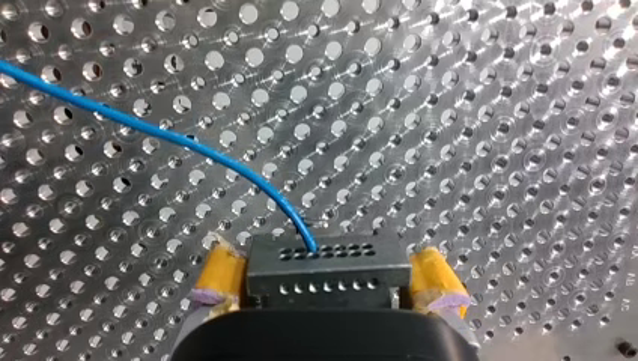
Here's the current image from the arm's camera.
> Estimate how far point (267, 60) lies from the black connector at (324, 266) in the physical scene. Measure in centimeters.
14.2 cm.
> distance camera the black connector at (324, 266)
Measure in centimeters.
11.9 cm.
> What distance is point (259, 27) from the camera at in centimeters?
22.3 cm.
